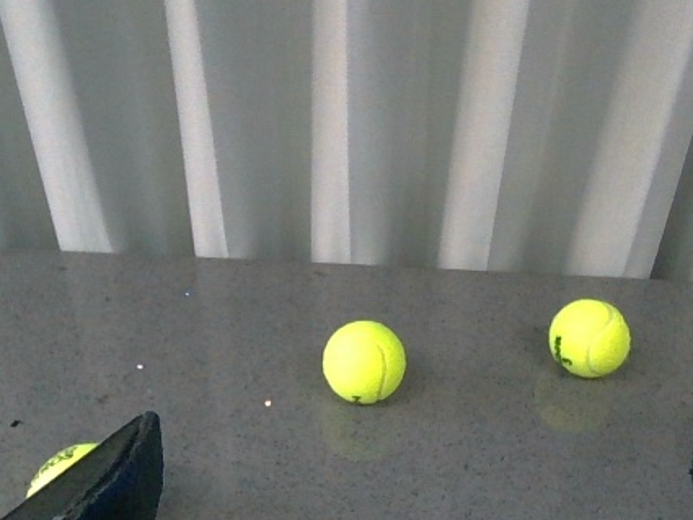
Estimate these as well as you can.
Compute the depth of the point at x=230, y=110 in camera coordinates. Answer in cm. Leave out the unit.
67.1
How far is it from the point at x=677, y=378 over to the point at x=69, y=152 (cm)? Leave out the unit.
64.4
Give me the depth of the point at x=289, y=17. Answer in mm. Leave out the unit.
635
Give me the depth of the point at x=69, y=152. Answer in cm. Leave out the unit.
69.8
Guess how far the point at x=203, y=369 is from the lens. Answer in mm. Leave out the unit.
564
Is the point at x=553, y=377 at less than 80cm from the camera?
yep
